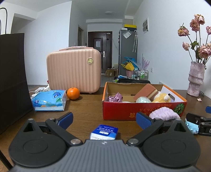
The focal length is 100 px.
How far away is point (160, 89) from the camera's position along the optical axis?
495 mm

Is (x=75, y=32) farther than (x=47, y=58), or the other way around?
(x=75, y=32)

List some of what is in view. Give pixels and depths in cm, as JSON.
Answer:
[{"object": "small blue tissue pack", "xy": [104, 132], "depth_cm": 20.2}, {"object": "table", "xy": [84, 106], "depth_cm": 40.7}]

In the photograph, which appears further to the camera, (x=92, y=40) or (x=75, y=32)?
(x=92, y=40)

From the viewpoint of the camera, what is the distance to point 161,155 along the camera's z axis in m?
0.04

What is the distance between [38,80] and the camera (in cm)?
275.7

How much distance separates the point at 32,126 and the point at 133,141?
92mm

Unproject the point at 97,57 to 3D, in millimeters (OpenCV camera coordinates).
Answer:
(-34, -149, 466)

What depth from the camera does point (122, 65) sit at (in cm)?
281.2

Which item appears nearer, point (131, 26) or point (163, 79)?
point (163, 79)

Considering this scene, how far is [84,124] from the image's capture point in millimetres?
296

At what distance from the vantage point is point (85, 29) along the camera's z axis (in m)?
3.75

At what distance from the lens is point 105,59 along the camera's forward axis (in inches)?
182.44

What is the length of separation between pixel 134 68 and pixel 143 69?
24.6 cm

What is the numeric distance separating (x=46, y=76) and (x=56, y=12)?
6.731ft

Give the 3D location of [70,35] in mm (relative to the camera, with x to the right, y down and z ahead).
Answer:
(-990, -1547, 2457)

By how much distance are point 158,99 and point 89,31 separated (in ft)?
15.75

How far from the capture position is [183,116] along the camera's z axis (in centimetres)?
29.8
